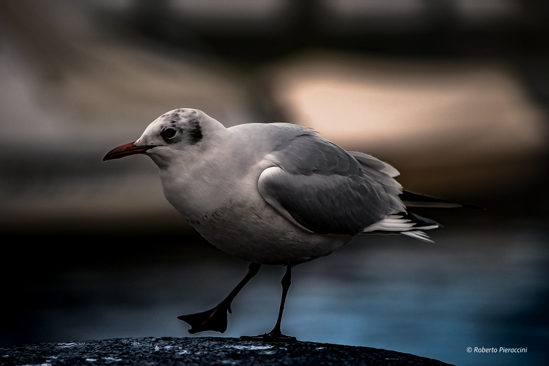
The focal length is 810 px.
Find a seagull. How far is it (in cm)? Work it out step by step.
Pixel: (273, 196)
Edges: (106, 157), (438, 226)
Size in the image = √((438 - 106)² + (226 - 157)²) = 339 px
Real size ≈ 31.5 cm
Depth = focal length × real size / size in the image = 810 × 31.5 / 339 = 75.3 cm
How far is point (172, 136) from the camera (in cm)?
72.6
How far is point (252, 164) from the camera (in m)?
0.748
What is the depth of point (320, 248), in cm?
78.7
